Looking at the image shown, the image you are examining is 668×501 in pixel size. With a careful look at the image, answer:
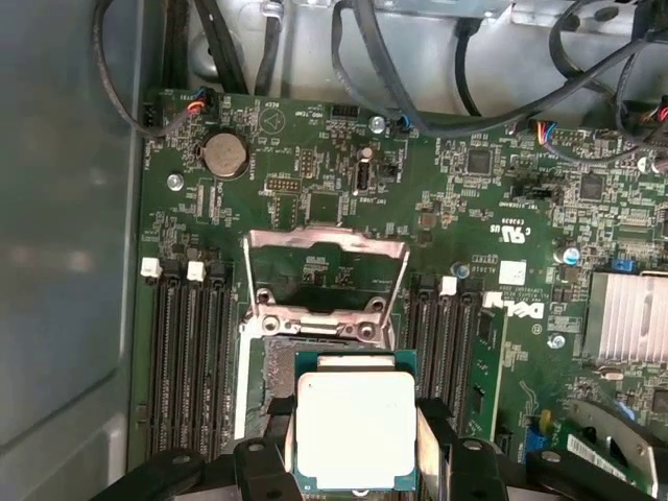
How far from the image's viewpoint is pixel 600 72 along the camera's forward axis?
0.184 m

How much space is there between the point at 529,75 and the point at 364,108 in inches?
3.63

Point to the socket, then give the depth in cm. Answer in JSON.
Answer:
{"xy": [277, 365], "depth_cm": 20.3}

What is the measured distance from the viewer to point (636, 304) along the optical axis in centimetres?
19.9

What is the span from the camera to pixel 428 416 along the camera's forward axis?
0.130 metres

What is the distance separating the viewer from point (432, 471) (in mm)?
115

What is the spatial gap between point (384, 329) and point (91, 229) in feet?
0.448

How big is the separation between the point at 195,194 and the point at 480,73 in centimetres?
15.8

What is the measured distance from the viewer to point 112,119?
0.566ft

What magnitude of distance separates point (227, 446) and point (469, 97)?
21.2cm

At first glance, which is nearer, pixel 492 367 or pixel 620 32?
pixel 492 367

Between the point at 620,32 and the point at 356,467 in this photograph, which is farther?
the point at 620,32

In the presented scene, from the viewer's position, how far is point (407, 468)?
14.5 cm

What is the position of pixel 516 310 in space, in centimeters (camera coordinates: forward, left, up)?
(20.9, -9.3, -2.8)

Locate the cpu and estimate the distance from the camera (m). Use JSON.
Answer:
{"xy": [354, 428], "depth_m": 0.142}

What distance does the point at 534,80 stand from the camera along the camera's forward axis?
21.6 centimetres

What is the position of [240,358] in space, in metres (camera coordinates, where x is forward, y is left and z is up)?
(0.204, 0.046, -0.051)

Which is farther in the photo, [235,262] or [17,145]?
[235,262]

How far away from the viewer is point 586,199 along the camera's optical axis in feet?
0.678
